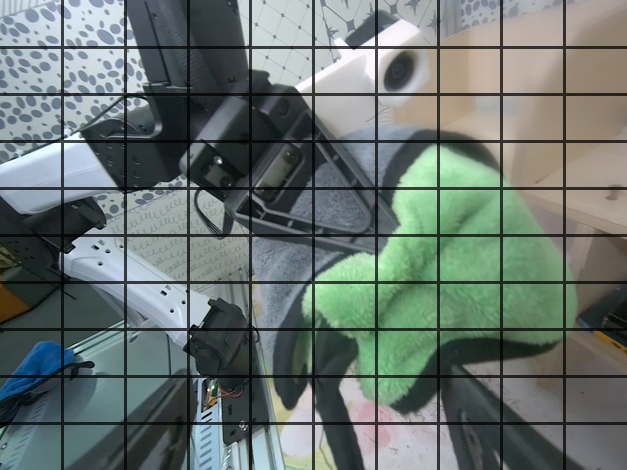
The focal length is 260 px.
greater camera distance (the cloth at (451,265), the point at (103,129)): the point at (103,129)
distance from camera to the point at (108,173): 25.2 centimetres
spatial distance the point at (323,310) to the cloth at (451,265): 4.3 centimetres
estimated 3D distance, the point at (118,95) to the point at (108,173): 37.5 centimetres
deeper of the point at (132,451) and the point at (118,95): the point at (118,95)
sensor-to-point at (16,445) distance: 52.4 centimetres
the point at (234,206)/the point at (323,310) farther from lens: the point at (234,206)
